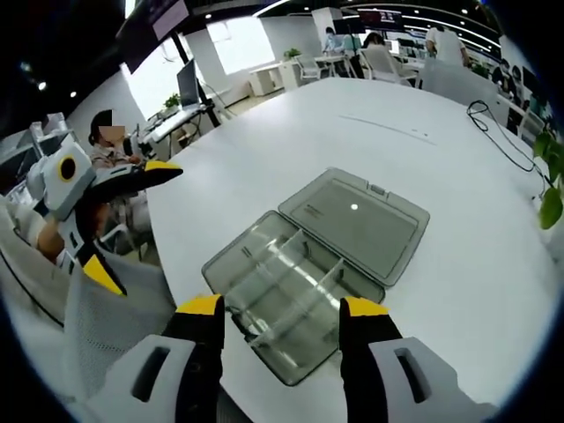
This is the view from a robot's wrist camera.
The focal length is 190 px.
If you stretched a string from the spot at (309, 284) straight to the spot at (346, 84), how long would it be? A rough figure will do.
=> roughly 95 centimetres
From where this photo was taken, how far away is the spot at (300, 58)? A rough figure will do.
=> 254 centimetres, roughly.
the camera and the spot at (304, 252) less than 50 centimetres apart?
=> yes
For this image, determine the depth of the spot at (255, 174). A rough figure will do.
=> Estimated at 37 centimetres.
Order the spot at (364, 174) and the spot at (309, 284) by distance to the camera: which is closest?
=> Pretty sure it's the spot at (309, 284).
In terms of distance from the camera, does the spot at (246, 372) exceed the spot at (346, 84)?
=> no
